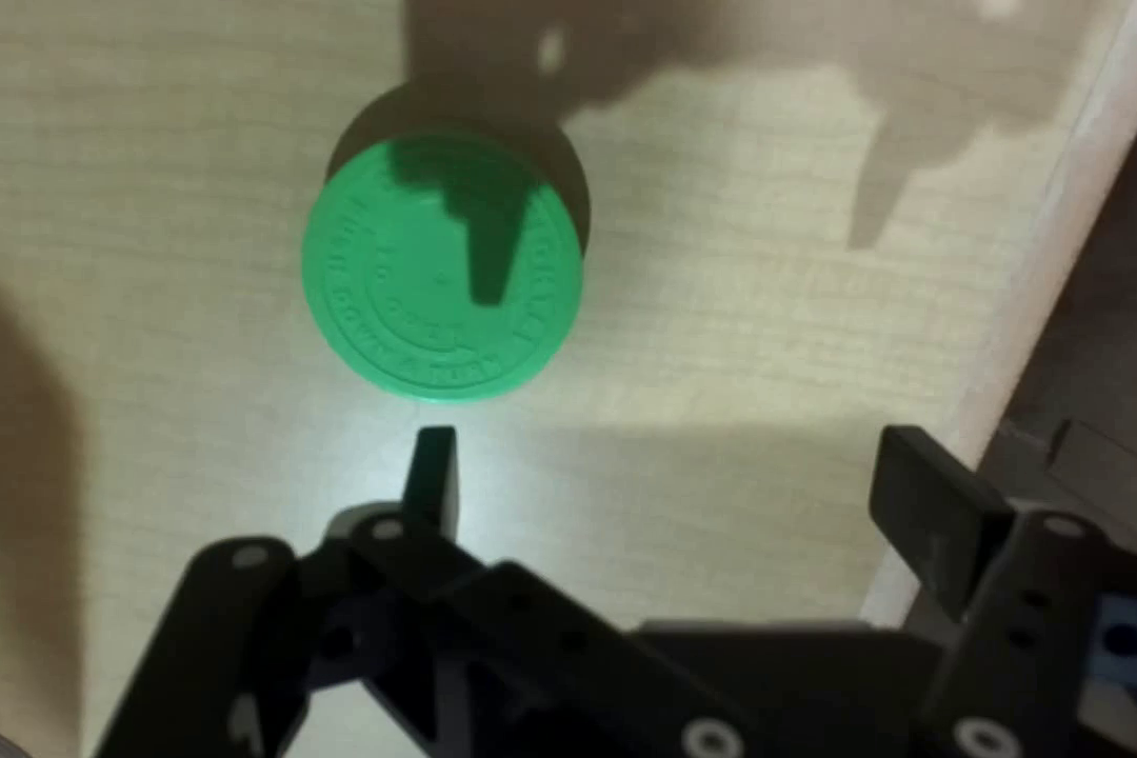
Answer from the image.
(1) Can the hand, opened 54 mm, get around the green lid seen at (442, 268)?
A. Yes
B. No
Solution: B. No
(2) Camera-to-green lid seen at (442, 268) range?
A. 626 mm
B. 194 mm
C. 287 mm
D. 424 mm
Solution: B. 194 mm
